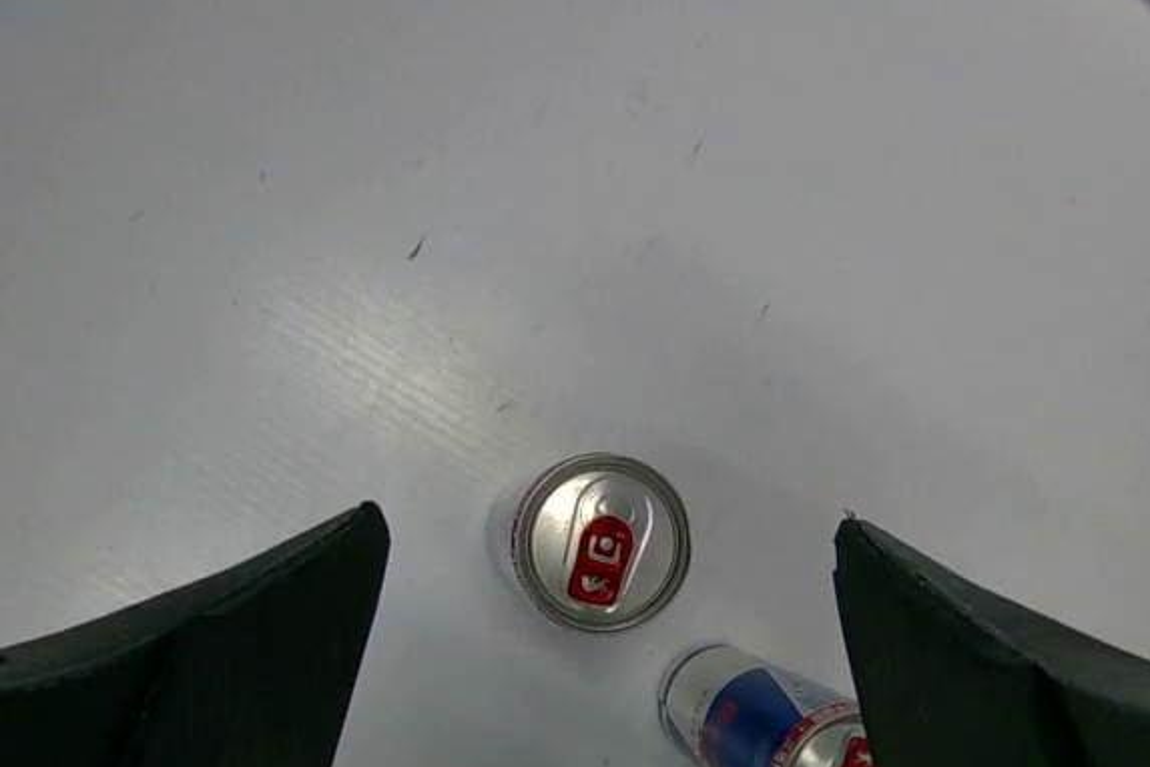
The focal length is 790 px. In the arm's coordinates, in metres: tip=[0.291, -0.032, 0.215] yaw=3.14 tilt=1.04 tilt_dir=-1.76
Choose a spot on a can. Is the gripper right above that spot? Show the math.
Can: at (591, 539)
Where the gripper would land: (541, 533)
Error right in the image ≈ 0.014 m
Error up in the image ≈ -0.001 m
Image right, in the arm's axes = (cos(yaw), sin(yaw)) = (cos(3.14), sin(3.14)) = (-1.000, 0.002)
Image up, in the arm's axes = (-sin(yaw), cos(yaw)) = (-0.002, -1.000)
Move = error right * image right + error up * image up = 0.014 * (-1.000, 0.002) + (-0.001) * (-0.002, -1.000) = (-0.014, 0.001) m
Goal = tip + move = (0.291, -0.032) + (-0.014, 0.001) = (0.277, -0.031) m
Distance to move = sqrt((-0.014)^2 + 0.001^2) = 0.014 m
Lined up (within 0.02 m)? 0.014 < 0.02, so yes
